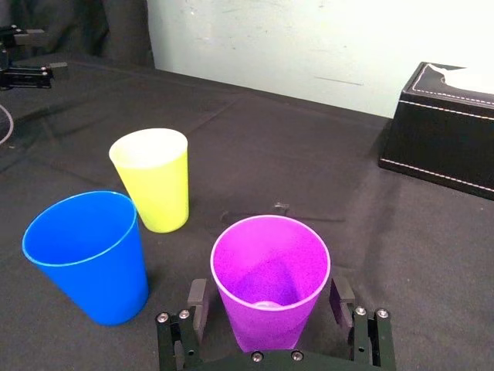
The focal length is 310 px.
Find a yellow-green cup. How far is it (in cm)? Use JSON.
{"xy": [162, 202], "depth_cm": 25.9}
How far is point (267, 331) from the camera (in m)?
0.156
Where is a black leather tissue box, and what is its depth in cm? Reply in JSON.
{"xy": [440, 141], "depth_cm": 31.8}
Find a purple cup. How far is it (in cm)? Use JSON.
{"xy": [272, 263], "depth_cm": 20.8}
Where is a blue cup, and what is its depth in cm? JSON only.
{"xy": [82, 241], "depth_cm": 22.0}
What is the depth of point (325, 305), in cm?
22.9
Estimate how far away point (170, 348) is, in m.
0.139
